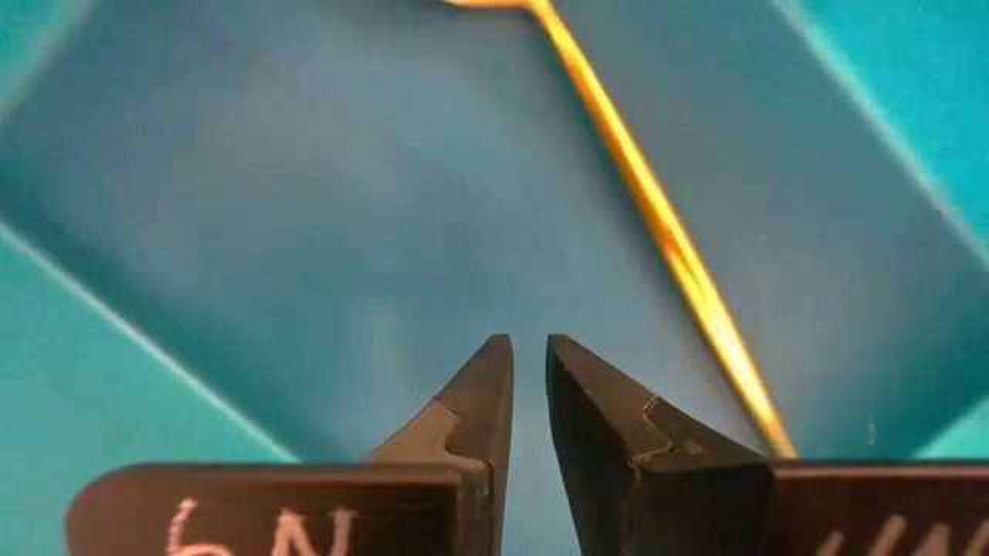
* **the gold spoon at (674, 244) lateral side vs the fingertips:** right
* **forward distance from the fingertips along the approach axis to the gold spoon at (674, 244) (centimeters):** 2.7
